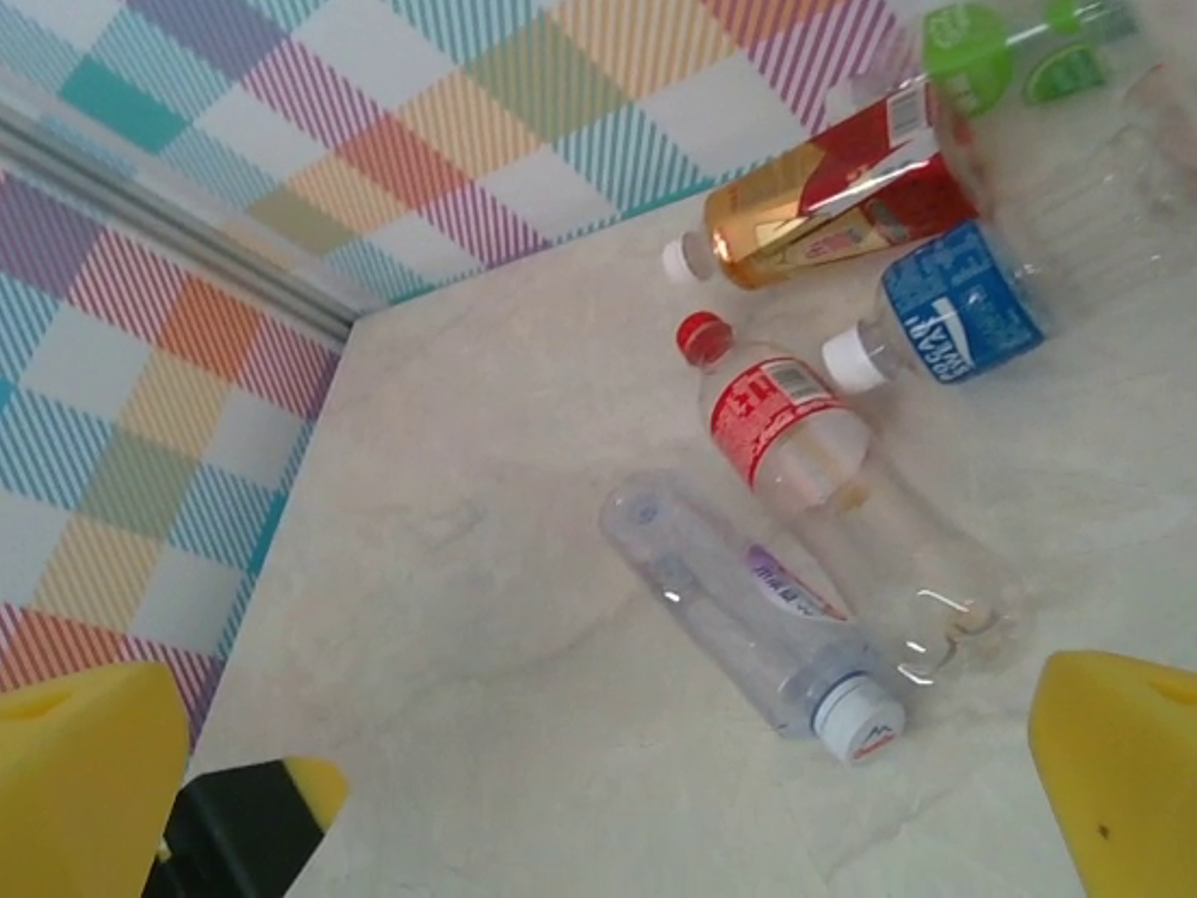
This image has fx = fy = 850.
Consider the red label. Is the green-labelled bottle to its right or its left in the image? right
Is the pale cap at (859, 719) too wide to fit between gripper fingers that open to 50 mm? no
In the frame, which way do you look from the white cap at (853, 361) to find the green-labelled bottle: down or up? up
On the screen, which way vertically is the green-labelled bottle from the red label? Up or down? up
